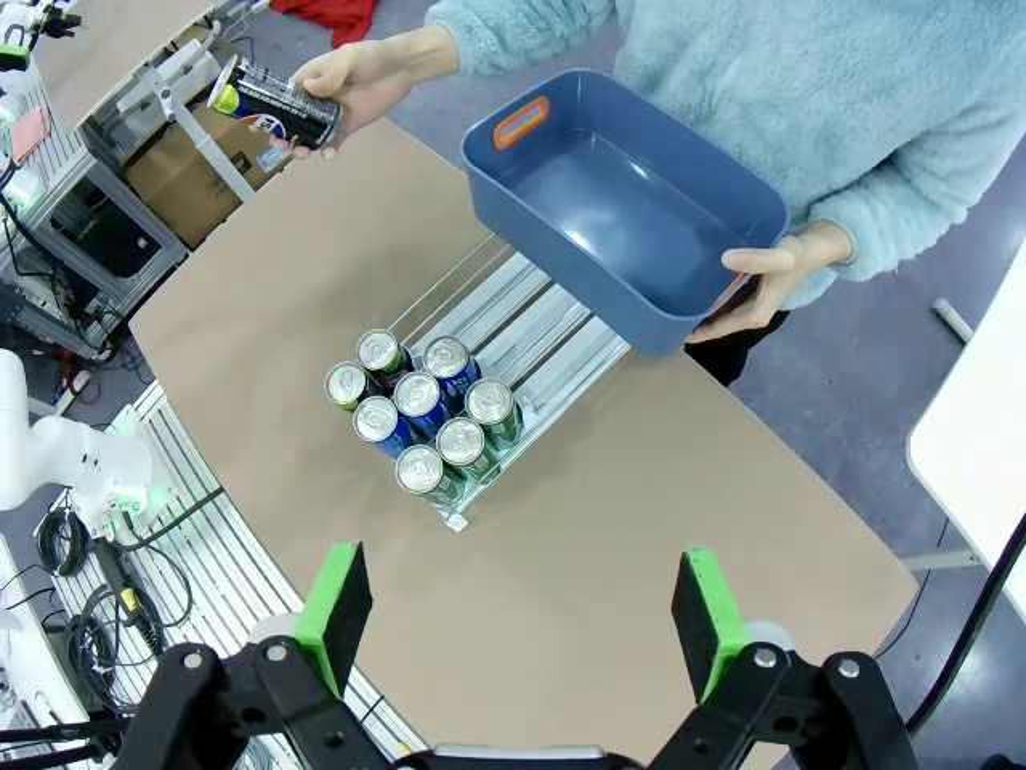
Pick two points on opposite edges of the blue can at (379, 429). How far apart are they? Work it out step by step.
Physical span ≈ 4.6 cm
Opposite edges: (367, 440), (400, 414)
Span in pixels = √((400 - 367)² + (440 - 414)²) = 42 px
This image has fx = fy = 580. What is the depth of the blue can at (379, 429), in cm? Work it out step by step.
Depth = focal length × physical span / span in pixels = 580 × 4.6 / 42 = 63.5 cm
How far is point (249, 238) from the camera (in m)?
0.891
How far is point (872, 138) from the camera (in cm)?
43.4
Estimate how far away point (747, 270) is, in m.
0.443
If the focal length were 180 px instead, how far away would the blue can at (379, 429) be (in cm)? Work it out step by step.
Depth = focal length × physical span / span in pixels = 180 × 4.6 / 42 = 19.7 cm
